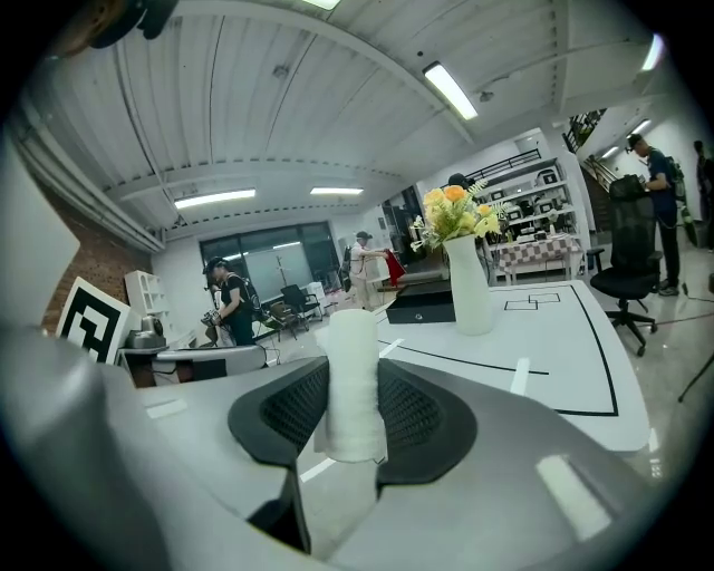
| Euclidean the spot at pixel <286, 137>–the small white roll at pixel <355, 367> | 8.9 ft. |
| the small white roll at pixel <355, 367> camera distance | 0.3 ft. |
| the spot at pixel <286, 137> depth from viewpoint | 5.7 ft. |
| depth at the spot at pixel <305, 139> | 6.2 ft. |
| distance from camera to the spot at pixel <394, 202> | 18.5 ft. |
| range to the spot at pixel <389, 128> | 6.8 ft. |
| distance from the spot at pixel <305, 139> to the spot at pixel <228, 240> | 10.4 ft. |
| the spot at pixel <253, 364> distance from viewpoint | 0.5 ft. |
